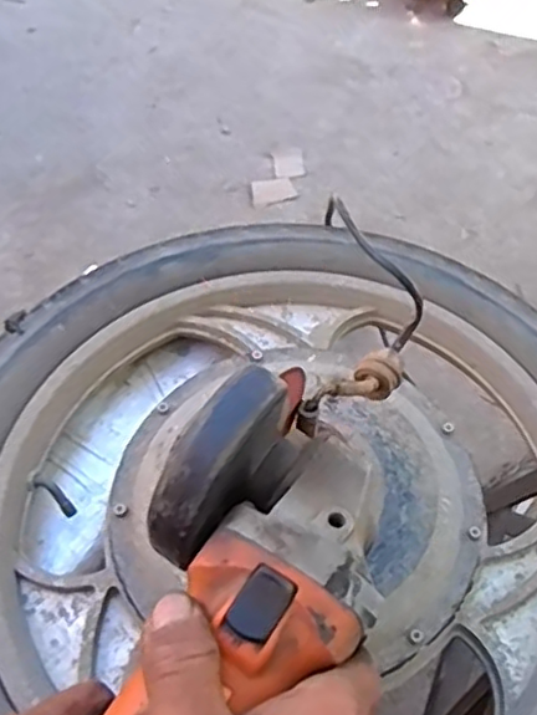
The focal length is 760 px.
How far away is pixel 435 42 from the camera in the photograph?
1.215 metres

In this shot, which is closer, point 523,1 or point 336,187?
point 336,187

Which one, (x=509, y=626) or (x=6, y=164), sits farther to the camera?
(x=6, y=164)

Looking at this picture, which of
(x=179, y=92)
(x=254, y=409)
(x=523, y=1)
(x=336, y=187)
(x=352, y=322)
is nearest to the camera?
(x=254, y=409)

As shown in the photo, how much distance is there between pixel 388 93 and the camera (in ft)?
3.747

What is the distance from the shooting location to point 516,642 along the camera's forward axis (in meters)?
0.419

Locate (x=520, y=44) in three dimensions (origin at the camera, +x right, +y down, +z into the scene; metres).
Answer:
(0.416, -0.515, 1.216)

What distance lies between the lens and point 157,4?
49.77 inches

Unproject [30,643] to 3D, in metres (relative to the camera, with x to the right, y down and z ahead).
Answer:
(-0.124, 0.151, 0.412)

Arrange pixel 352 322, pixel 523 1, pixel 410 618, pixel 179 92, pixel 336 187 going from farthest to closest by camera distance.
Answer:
1. pixel 523 1
2. pixel 179 92
3. pixel 336 187
4. pixel 352 322
5. pixel 410 618

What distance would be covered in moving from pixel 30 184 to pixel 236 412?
2.658ft

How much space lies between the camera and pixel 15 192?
3.291 ft

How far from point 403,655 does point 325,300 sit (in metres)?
0.253

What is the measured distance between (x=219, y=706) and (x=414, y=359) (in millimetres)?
650

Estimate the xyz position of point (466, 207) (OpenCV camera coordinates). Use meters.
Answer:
(0.269, -0.203, 1.001)

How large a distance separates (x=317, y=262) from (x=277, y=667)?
0.327 meters

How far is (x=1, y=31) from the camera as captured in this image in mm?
1215

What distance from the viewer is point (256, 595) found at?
0.282m

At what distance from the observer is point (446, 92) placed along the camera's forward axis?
1138 millimetres

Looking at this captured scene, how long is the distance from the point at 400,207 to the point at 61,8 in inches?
26.22

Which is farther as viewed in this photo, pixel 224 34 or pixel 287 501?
pixel 224 34

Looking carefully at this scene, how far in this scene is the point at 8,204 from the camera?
989 millimetres

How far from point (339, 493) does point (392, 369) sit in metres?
0.127
